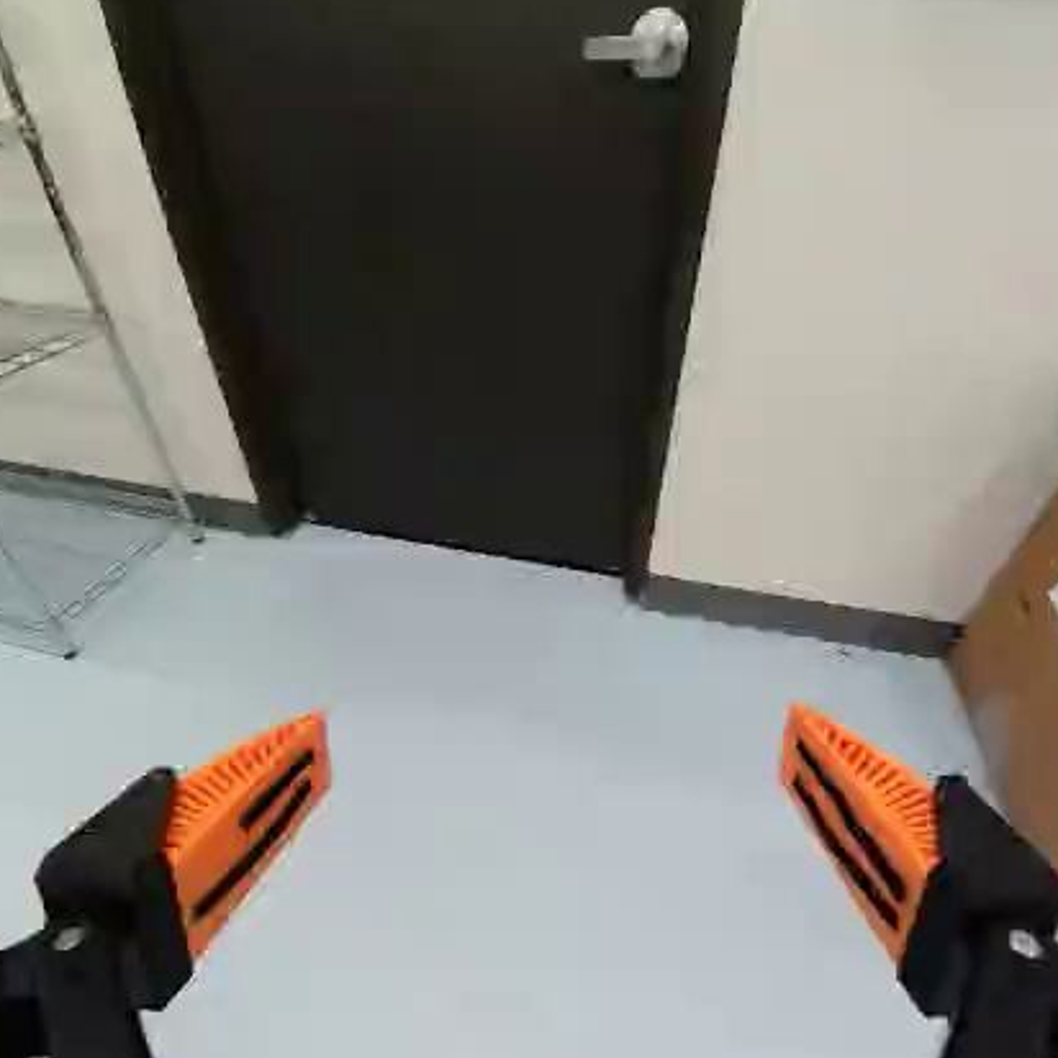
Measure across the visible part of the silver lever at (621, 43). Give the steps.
Actual size ≈ 14.2 cm
Opposite edges: (584, 43), (686, 43)
Apparent size = 686 - 584 = 102 px
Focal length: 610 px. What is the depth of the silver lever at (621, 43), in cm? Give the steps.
Depth = focal length × actual size / apparent size = 610 × 14.2 / 102 = 84.9 cm
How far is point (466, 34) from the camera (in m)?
0.90
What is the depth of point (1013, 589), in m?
1.12
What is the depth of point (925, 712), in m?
1.18
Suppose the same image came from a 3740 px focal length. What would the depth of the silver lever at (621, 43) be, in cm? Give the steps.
Depth = focal length × actual size / apparent size = 3740 × 14.2 / 102 = 520.7 cm
